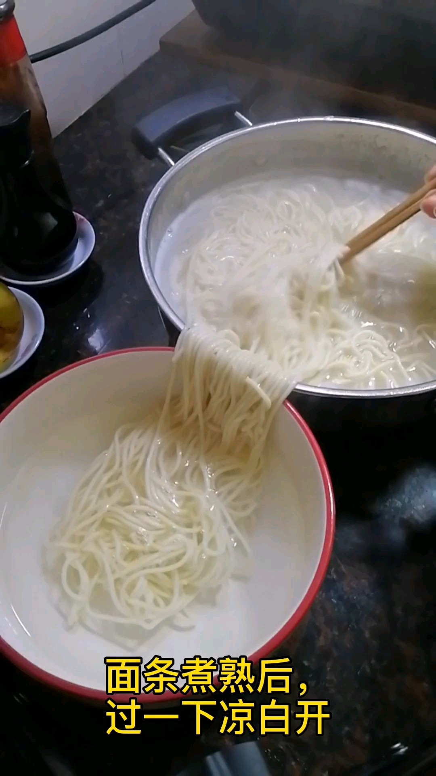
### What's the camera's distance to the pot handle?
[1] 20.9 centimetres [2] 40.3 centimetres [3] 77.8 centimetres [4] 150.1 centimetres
[3]

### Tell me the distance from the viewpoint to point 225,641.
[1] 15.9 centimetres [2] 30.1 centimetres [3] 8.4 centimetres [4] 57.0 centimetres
[4]

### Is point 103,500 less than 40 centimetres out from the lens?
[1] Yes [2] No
[2]

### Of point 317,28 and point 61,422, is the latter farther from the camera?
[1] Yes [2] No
[2]

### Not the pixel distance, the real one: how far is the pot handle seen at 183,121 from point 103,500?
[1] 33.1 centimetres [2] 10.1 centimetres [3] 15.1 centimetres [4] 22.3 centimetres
[1]

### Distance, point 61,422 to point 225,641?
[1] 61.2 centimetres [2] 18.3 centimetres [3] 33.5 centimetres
[2]

